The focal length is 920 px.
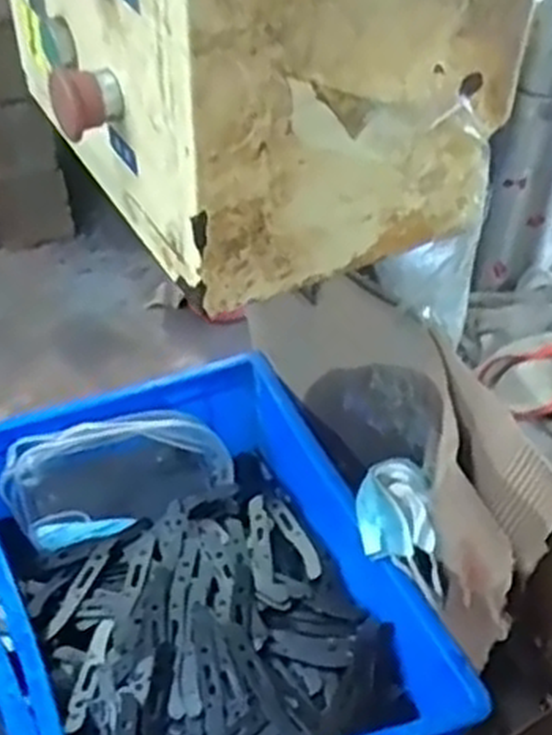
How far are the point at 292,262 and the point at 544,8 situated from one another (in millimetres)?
236

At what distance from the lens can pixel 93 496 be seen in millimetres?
881

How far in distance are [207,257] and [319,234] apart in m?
0.070

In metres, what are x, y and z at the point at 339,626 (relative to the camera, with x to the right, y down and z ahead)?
(0.053, 0.215, 0.746)

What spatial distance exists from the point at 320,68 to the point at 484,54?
0.342 feet

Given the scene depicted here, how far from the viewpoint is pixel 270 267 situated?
1.711ft

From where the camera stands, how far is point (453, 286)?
61.5 cm

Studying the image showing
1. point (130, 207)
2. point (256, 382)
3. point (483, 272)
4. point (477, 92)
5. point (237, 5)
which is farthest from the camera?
point (256, 382)

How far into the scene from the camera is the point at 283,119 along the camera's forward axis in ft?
1.525

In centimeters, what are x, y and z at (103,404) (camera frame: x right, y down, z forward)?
(-15.6, 3.4, 83.5)

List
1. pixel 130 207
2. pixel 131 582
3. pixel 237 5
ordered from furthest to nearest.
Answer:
pixel 131 582
pixel 130 207
pixel 237 5

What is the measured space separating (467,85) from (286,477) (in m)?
0.468

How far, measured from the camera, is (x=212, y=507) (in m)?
0.853

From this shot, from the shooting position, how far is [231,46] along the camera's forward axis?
1.386 feet

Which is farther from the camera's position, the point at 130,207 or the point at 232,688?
the point at 232,688

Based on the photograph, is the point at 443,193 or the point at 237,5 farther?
the point at 443,193

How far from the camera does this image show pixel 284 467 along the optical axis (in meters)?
0.893

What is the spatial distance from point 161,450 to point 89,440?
83 millimetres

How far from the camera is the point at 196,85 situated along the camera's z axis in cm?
42.8

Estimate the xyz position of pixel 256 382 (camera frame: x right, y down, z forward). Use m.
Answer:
(-0.019, 0.015, 0.874)

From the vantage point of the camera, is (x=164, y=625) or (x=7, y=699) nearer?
(x=7, y=699)

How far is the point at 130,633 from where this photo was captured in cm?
73.8

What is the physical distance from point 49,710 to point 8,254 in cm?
182.1
